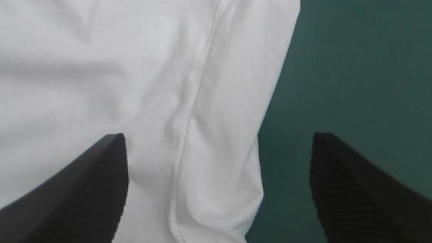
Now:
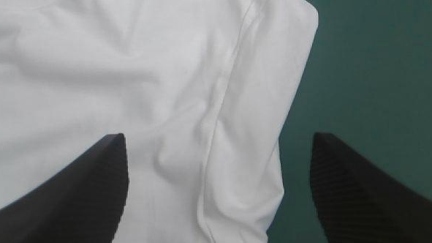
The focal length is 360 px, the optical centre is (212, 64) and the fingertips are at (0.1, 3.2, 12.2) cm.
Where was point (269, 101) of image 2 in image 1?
[246, 95]
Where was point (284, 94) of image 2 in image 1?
[263, 88]
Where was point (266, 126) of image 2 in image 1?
[244, 123]
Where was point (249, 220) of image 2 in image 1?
[226, 227]
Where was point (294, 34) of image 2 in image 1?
[273, 21]
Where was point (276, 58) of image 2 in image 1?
[254, 48]
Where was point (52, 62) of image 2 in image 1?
[4, 53]
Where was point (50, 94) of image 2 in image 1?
[2, 89]
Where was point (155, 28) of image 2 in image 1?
[119, 13]
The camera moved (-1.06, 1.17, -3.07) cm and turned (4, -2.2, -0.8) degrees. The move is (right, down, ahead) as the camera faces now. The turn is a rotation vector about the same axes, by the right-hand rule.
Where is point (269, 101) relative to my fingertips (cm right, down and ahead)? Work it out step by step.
In image 1: (246, 95)
Lens distortion: small
With the camera's turn undone = (246, 95) rotated by (-4, 2.2, 0.8) degrees = (260, 121)
Shift in y = 121 - 101 = 20 px
Pixels from centre = 121 - 64 = 57 px
Depth = (focal length * move down - pixels from centre * move ahead) / shift = (360 * 1.17 - 57 * (-3.07)) / 20 = (421.2 - (-174.99)) / 20 = 596.19 / 20 = 29.8 cm
Right of the camera = (x - centre x) * depth / focal length = (269 - 212) * 29.8 / 360 = 4.7 cm
Down from the camera = (y - centre y) * depth / focal length = (101 - 64) * 29.8 / 360 = 3.1 cm
Offset = (right, down, depth) - fingertips = (4.7, 3.1, 29.8) - (0.1, 3.2, 12.2) = (4.6, -0.1, 17.6) cm
Between the fingers? no
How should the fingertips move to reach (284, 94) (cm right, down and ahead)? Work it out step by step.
In image 1: (263, 88)
Lens distortion: small
With the camera's turn undone = (263, 88) rotated by (-4, 2.2, 0.8) degrees = (277, 114)
Shift in y = 114 - 94 = 20 px
Pixels from centre = 114 - 64 = 50 px
Depth = (focal length * move down - pixels from centre * move ahead) / shift = (360 * 1.17 - 50 * (-3.07)) / 20 = (421.2 - (-153.5)) / 20 = 574.7 / 20 = 28.7 cm
Right of the camera = (x - centre x) * depth / focal length = (284 - 212) * 28.7 / 360 = 5.7 cm
Down from the camera = (y - centre y) * depth / focal length = (94 - 64) * 28.7 / 360 = 2.4 cm
Offset = (right, down, depth) - fingertips = (5.7, 2.4, 28.7) - (0.1, 3.2, 12.2) = (5.6, -0.8, 16.5) cm
Between the fingers? no
